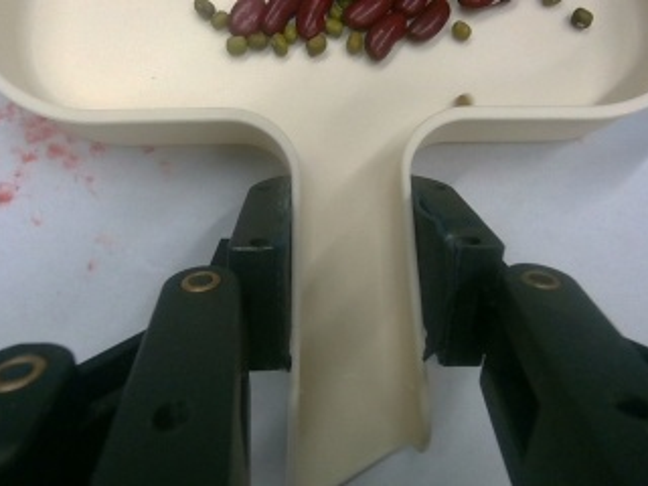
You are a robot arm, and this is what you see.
depth from camera for the dustpan at column 355, row 304
Measure in millimeters.
99 mm
is the camera less than 50 mm away from the point at column 517, row 156
No
Compute the depth difference, the point at column 381, row 254 minus the point at column 264, row 221. Measure in millimeters.
22 mm
